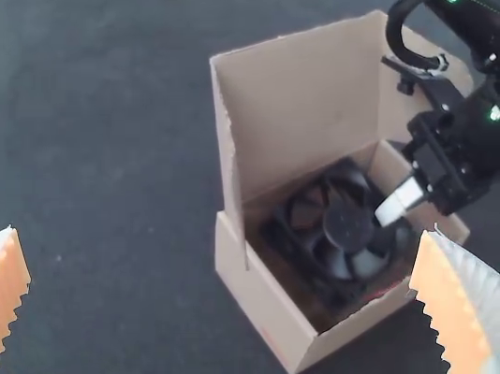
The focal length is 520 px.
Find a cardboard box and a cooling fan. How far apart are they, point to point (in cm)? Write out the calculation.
Cardboard box: pixel (305, 100), depth ≈ 38.8 cm
Cooling fan: pixel (326, 231), depth ≈ 37.7 cm
Offset across the image ≈ 10.0 cm
Depth offset = 38.8 − 37.7 = 1.1 cm
Total distance = √(offset across the image² + depth offset²) = √(10.0² + 1.1²) = 10.1 cm
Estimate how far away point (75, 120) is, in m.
0.583
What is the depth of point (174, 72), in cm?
65.1
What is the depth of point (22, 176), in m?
0.520
